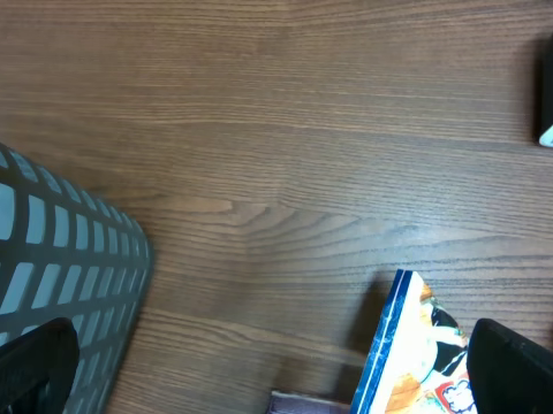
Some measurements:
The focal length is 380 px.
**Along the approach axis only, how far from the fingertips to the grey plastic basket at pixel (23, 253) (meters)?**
0.084 m

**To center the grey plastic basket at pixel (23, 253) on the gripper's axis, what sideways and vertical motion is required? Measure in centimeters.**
12.0 cm to the left, 2.9 cm down

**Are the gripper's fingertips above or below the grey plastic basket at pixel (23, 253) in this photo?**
below

